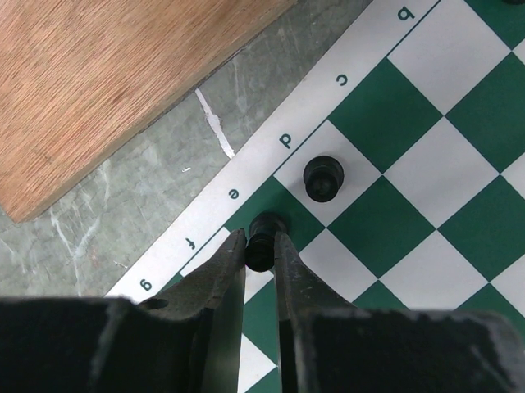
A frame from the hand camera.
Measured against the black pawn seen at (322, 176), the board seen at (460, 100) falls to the right in the image.
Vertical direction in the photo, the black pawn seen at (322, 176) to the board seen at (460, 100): up.
